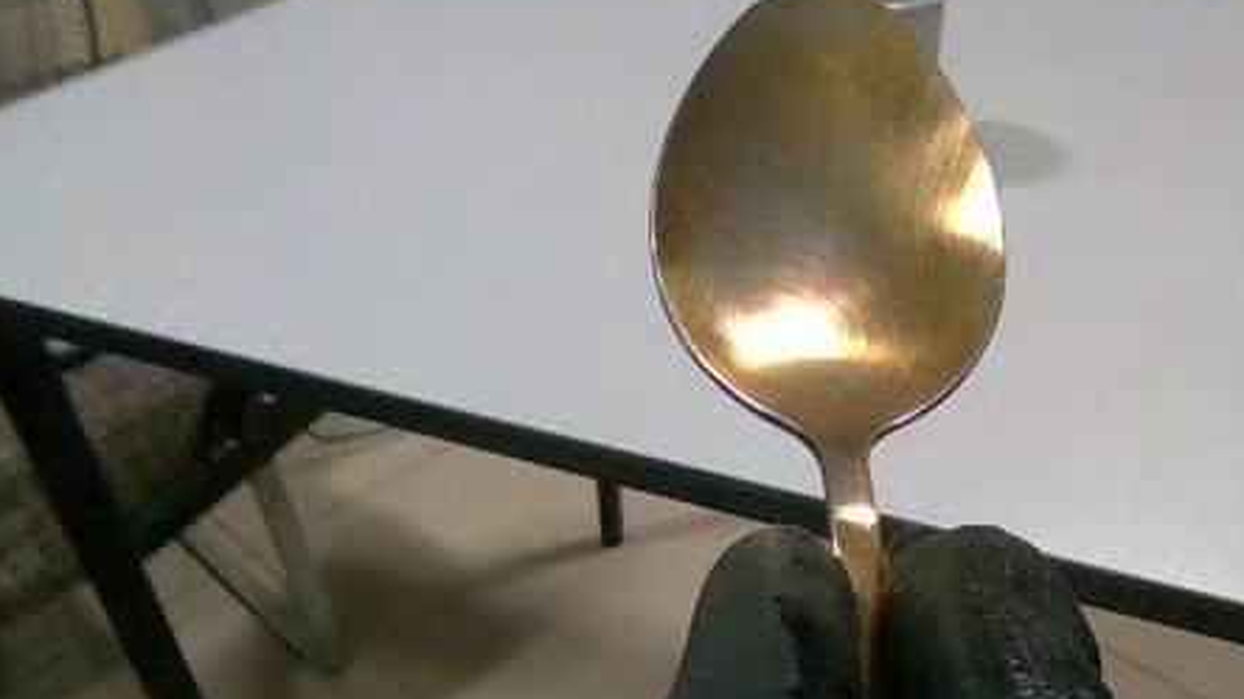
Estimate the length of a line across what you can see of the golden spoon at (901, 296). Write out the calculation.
True size ≈ 3.6 cm
Edges: (721, 386), (1005, 245)
Apparent size = sqrt((1005 - 721)^2 + (386 - 245)^2) = 317 px
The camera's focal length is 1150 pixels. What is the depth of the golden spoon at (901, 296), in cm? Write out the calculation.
Depth = focal length * true size / apparent size = 1150 * 3.6 / 317 = 13.1 cm
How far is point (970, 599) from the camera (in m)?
0.082
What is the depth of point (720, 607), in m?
0.082
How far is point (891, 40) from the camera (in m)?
0.129
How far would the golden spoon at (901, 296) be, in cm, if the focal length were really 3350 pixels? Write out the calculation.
Depth = focal length * true size / apparent size = 3350 * 3.6 / 317 = 38.0 cm
